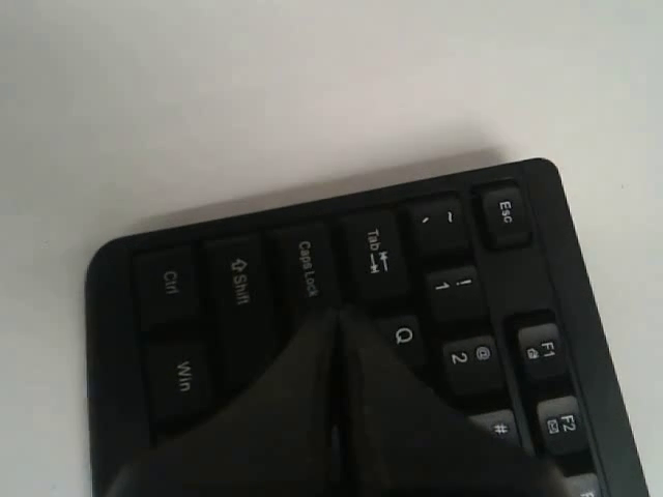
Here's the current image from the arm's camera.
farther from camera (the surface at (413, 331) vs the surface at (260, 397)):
the surface at (413, 331)
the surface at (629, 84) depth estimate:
17 centimetres
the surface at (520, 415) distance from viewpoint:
13 centimetres
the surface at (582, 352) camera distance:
14 centimetres
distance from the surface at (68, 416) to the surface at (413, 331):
10 centimetres
